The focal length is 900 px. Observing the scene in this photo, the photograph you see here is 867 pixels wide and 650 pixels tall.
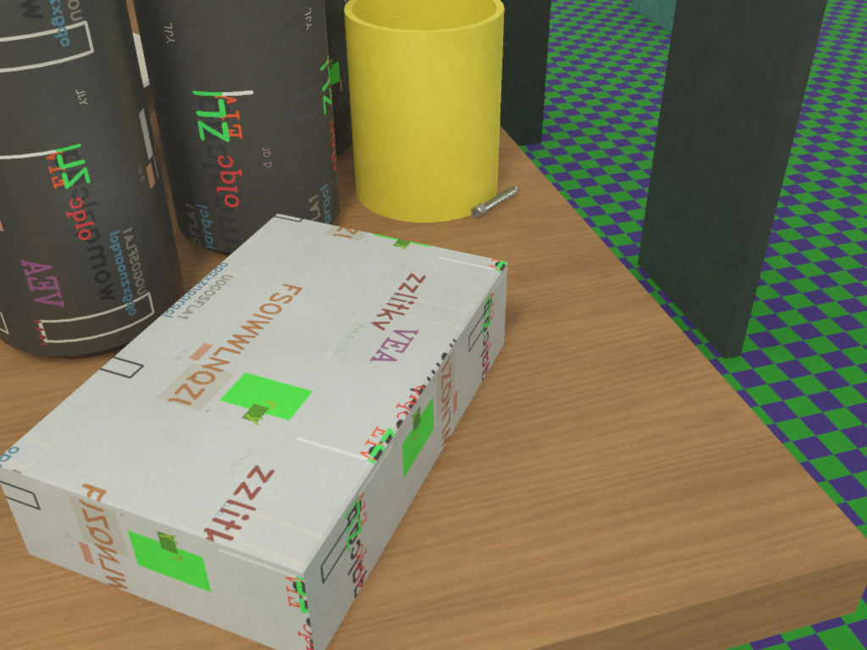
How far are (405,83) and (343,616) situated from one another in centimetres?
21.6

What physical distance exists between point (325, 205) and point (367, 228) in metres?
0.026

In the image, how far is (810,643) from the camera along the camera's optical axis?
1286 millimetres

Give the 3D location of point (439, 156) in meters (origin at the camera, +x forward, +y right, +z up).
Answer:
(0.378, 0.003, 0.071)

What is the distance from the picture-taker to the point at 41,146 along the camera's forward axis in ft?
0.877

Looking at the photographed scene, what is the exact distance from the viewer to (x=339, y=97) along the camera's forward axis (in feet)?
1.400

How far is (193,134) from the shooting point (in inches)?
13.29

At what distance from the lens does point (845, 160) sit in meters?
2.553

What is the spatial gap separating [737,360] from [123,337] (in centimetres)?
166.9

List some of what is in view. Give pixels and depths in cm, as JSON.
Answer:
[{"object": "bolt", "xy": [492, 202], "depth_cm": 40.1}, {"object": "mug", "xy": [425, 105], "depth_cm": 36.4}]

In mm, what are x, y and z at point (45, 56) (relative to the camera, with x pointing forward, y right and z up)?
(255, -110, 76)

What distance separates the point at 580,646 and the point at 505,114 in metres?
2.444

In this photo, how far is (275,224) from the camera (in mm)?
323

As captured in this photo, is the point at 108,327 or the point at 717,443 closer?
the point at 717,443

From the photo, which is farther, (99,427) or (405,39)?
(405,39)

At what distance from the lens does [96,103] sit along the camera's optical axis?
0.272 m

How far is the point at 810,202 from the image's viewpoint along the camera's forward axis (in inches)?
92.58

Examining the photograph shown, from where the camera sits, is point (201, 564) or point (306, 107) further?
point (306, 107)
